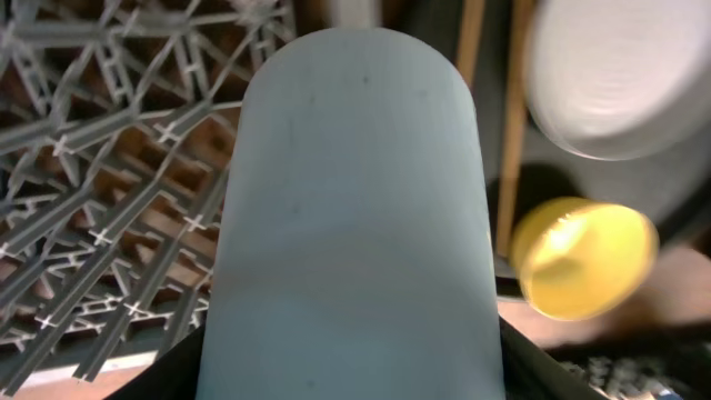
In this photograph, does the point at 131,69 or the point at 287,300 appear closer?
the point at 287,300

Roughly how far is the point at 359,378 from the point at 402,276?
0.058 feet

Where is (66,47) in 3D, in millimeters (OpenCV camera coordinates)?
(-190, -101, 234)

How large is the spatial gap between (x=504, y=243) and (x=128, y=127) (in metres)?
0.335

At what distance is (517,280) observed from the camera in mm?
379

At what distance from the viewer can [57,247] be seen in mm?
283

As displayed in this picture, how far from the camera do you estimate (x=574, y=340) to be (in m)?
0.439

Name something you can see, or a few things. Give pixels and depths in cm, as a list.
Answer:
- small blue cup (356,200): 6.7 cm

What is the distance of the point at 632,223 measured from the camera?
317 mm

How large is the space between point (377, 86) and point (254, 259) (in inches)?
1.73

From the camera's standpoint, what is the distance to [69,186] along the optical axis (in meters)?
0.263

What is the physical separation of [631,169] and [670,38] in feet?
0.378

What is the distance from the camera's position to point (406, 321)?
0.059m

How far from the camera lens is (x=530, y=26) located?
27.0 centimetres

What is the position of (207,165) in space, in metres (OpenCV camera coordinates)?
(-0.115, -0.027, 0.277)

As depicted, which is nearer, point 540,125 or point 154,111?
point 154,111

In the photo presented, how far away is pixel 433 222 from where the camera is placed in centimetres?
6.9
